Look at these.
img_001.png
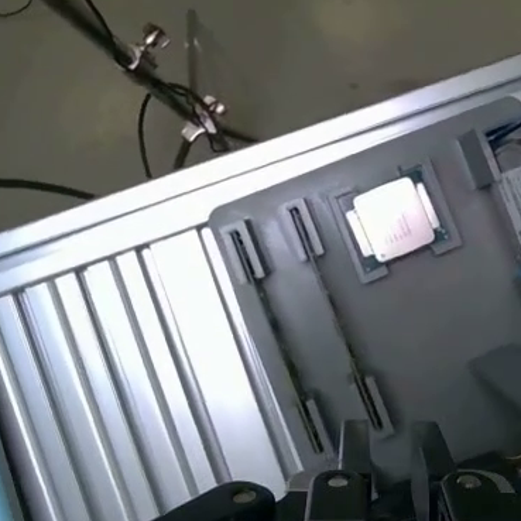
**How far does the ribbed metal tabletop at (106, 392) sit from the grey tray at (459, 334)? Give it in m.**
0.219 metres

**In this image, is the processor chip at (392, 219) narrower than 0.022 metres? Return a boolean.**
false

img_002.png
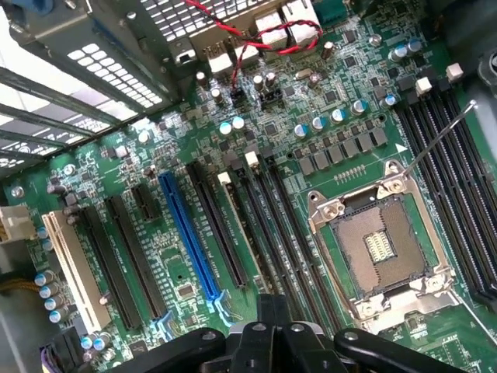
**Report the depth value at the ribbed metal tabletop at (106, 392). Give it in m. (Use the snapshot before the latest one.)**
0.338 metres

